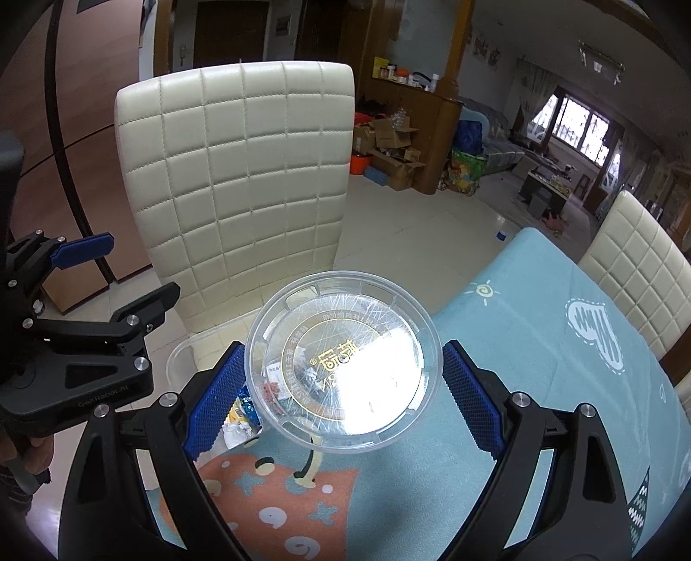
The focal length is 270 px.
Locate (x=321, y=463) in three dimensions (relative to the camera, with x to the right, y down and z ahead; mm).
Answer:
(-16, 126, 147)

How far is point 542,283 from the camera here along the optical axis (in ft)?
1.050

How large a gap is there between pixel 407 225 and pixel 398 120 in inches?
35.58

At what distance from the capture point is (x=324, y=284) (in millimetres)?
133

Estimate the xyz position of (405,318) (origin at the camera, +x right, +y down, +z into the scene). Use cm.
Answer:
(3.0, 2.0, 12.8)

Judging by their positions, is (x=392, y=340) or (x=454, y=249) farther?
(x=454, y=249)

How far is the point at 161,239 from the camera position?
33.4 cm

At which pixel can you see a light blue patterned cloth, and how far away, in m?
[540, 389], 0.200 m

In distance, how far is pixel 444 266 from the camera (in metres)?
1.505

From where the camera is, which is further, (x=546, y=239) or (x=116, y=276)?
(x=116, y=276)

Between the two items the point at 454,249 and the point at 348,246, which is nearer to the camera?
the point at 348,246

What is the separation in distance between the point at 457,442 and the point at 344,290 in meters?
0.154

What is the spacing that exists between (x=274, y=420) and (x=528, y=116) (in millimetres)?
6087

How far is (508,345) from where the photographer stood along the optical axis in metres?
0.235

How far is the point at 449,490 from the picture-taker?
13.6 centimetres

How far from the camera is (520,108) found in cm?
367.3

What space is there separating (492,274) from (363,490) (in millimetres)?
296

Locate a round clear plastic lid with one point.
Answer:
(346, 363)

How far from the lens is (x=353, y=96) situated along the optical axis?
1.271ft
